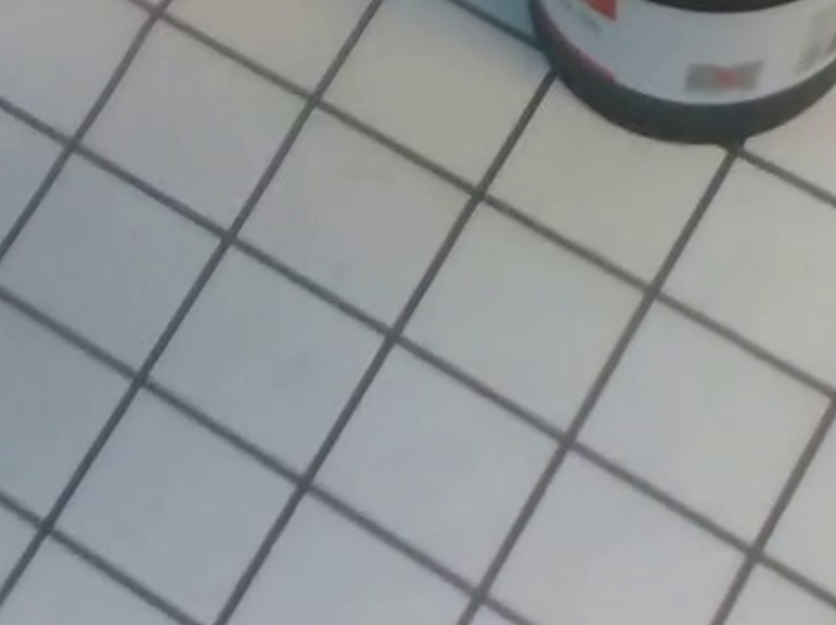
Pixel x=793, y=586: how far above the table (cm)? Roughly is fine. 0 cm
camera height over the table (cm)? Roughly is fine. 33 cm
